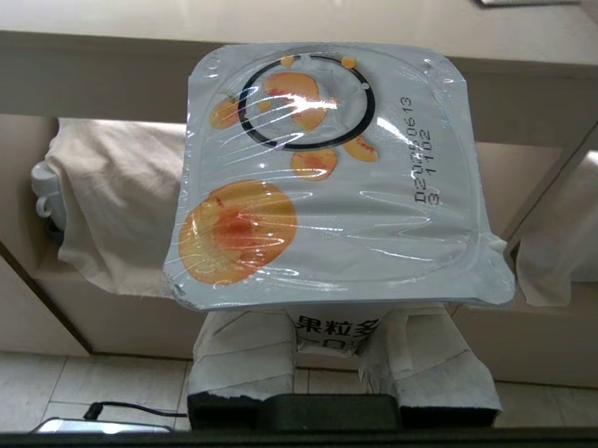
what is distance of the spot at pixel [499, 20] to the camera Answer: Somewhere near 43.6 cm.
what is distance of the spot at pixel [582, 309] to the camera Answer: Somewhere near 80.3 cm.
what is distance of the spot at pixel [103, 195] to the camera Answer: Somewhere near 72.1 cm.
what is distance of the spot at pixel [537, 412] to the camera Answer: Somewhere near 107.9 cm.
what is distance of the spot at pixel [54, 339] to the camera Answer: Somewhere near 96.0 cm.
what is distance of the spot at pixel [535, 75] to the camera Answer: Somewhere near 39.9 cm.
